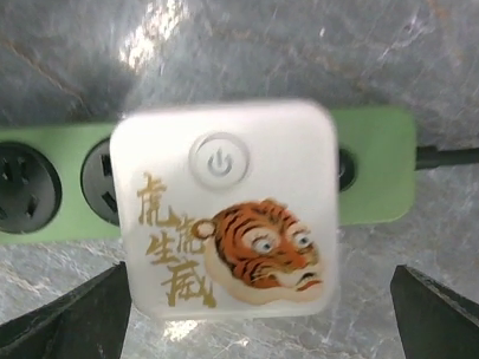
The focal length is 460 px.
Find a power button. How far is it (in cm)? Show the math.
Location: (218, 154)
Endpoints: (191, 161), (247, 161)
Size in the image = 247 - 191 = 56 px
Physical size: about 1.4 cm
Depth = focal length * physical size / size in the image = 460 * 1.4 / 56 = 11.5 cm
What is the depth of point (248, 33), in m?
0.19
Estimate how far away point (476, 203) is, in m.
0.21
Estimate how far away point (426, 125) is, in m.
0.20
